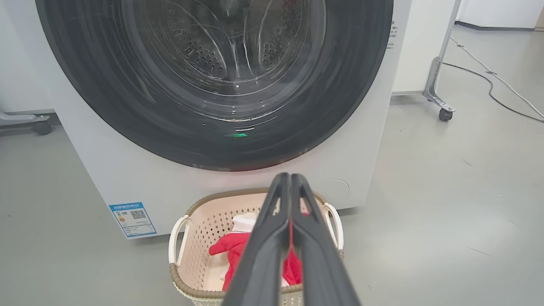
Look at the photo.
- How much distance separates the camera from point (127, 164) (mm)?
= 489
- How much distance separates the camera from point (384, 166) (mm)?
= 840
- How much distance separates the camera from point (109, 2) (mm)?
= 355
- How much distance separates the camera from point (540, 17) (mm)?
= 2585
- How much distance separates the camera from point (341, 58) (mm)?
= 400
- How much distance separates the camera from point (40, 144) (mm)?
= 964
